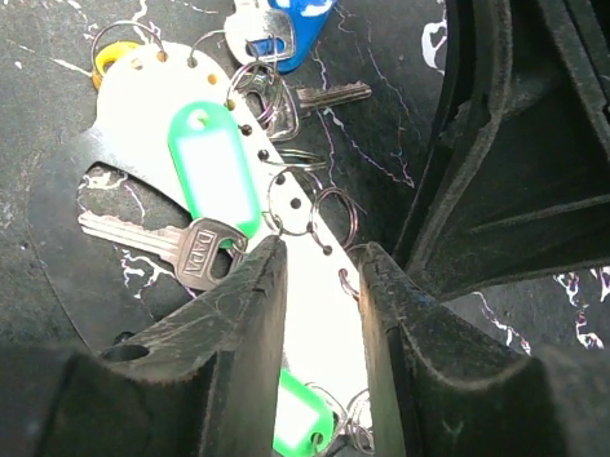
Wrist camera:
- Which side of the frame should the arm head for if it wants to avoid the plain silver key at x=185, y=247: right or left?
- right
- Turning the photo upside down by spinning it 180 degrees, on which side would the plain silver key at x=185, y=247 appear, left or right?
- right
